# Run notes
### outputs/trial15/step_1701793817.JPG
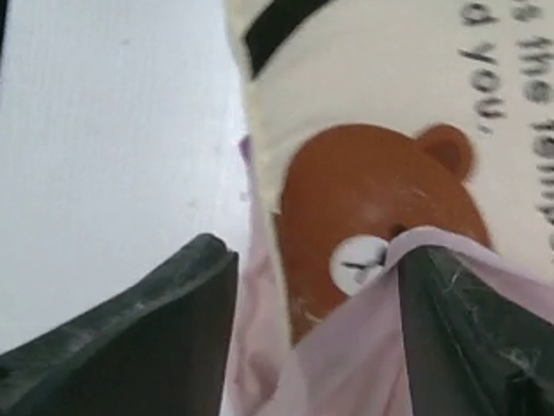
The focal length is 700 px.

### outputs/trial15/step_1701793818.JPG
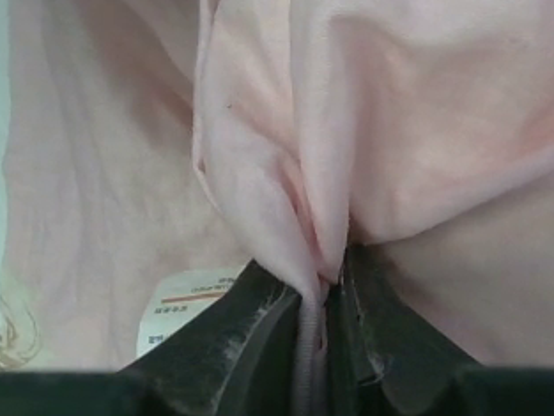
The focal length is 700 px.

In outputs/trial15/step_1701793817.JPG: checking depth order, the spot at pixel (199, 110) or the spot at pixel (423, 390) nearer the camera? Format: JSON {"value": "spot at pixel (423, 390)"}
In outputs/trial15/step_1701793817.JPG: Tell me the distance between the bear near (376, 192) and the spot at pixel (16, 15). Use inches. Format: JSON {"value_in": 9}
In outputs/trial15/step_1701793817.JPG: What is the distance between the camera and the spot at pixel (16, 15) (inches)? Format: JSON {"value_in": 15}
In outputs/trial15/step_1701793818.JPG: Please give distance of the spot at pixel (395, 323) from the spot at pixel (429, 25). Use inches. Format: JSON {"value_in": 3}
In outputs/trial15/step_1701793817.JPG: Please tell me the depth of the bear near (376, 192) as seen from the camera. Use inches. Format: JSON {"value_in": 10}
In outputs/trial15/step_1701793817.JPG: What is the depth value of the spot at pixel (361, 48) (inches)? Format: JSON {"value_in": 9}
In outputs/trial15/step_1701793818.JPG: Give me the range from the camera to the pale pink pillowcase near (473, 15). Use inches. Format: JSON {"value_in": 6}
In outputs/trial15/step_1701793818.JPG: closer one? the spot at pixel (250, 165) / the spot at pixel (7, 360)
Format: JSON {"value": "spot at pixel (250, 165)"}
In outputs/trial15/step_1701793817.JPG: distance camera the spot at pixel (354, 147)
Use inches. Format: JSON {"value_in": 10}
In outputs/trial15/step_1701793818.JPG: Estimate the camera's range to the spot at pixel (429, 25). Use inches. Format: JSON {"value_in": 6}
